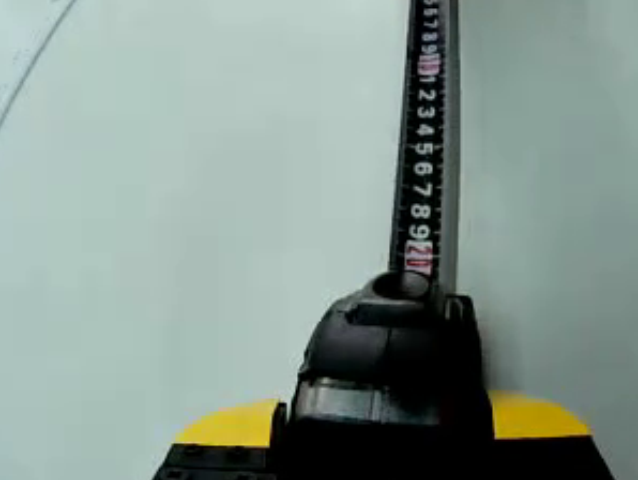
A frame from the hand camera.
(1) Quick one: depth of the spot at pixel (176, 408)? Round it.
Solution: ~19 cm.
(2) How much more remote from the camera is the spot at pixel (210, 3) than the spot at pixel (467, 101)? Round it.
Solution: ~9 cm.
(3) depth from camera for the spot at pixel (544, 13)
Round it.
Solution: ~21 cm.
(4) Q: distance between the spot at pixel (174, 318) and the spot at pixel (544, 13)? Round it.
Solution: ~25 cm.
